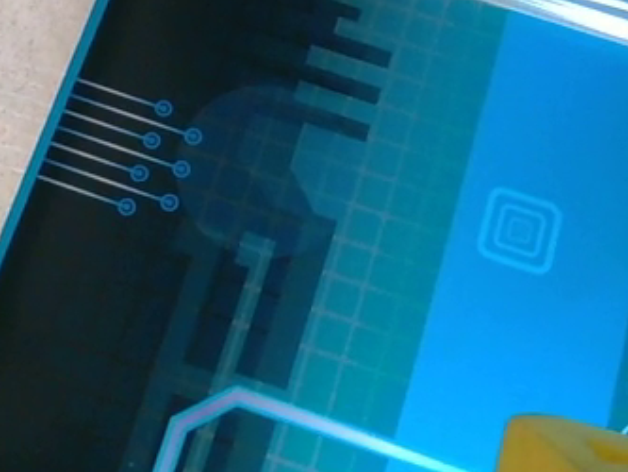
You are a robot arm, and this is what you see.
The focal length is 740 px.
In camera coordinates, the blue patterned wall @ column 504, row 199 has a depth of 0.786 meters.
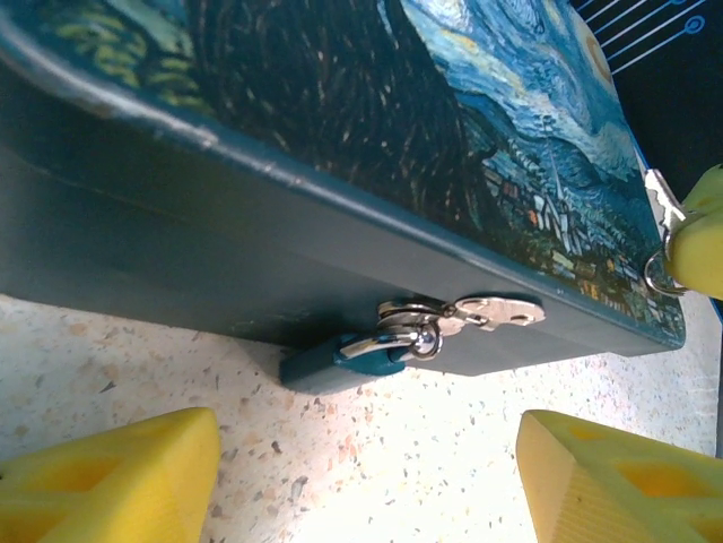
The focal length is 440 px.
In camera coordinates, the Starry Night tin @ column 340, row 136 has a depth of 0.055 meters.
